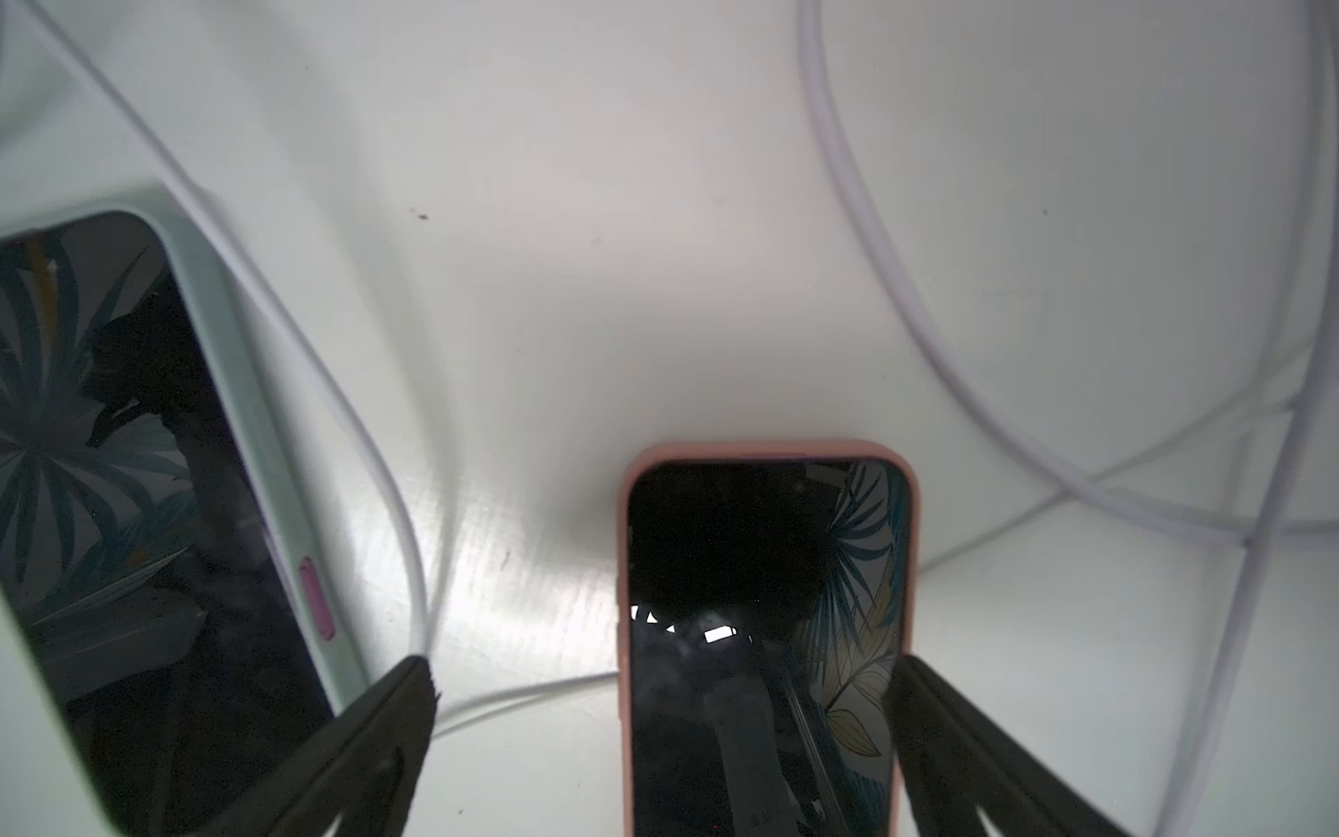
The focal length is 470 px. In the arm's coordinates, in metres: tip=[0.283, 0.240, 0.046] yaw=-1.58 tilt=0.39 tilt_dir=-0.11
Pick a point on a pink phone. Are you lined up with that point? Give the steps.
Pink phone: pixel (769, 616)
Spot straight below the gripper: (658, 613)
Error right in the image ≈ 0.029 m
Error up in the image ≈ -0.001 m
Image right, in the arm's axes = (cos(yaw), sin(yaw)) = (cos(-1.58), sin(-1.58)) = (-0.009, -1.000)
Image up, in the arm's axes = (-sin(yaw), cos(yaw)) = (1.000, -0.009)
Move = error right · image right + error up · image up = 0.029 · (-0.009, -1.000) + (-0.001) · (1.000, -0.009) = (-0.001, -0.029) m
New position = tip + move = (0.283, 0.240) + (-0.001, -0.029) = (0.282, 0.211) m
Distance to move = √((-0.001)² + (-0.029)²) = 0.029 m
Lined up (within 0.02 m)? 0.029 ≥ 0.02, so no
